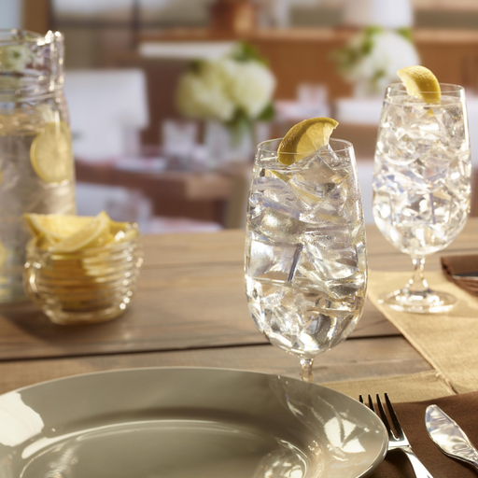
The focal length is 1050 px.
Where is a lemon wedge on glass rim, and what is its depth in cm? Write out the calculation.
Pixel: (305, 139)
Opposite edges: (277, 158), (334, 119)
Apparent size = √((334 - 277)² + (158 - 119)²) = 69 px
Actual size ≈ 4.5 cm
Depth = focal length · actual size / apparent size = 1050 · 4.5 / 69 = 68.5 cm
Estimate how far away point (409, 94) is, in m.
0.87
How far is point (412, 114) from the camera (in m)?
0.88
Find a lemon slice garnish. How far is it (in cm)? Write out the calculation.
Pixel: (55, 224)
Opposite edges: (27, 224), (93, 217)
Apparent size = √((93 - 27)² + (224 - 217)²) = 66 px
Actual size ≈ 5.8 cm
Depth = focal length · actual size / apparent size = 1050 · 5.8 / 66 = 92.3 cm
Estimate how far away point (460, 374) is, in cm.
78.1
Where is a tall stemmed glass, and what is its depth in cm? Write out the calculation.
Pixel: (306, 249)
Opposite edges: (306, 158), (306, 380)
Apparent size = 380 - 158 = 222 px
Actual size ≈ 14.7 cm
Depth = focal length · actual size / apparent size = 1050 · 14.7 / 222 = 69.5 cm
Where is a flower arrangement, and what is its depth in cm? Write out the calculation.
Pixel: (228, 89)
Opposite edges: (176, 95), (274, 82)
Apparent size = √((274 - 176)² + (95 - 82)²) = 99 px
Actual size ≈ 25.3 cm
Depth = focal length · actual size / apparent size = 1050 · 25.3 / 99 = 268.3 cm
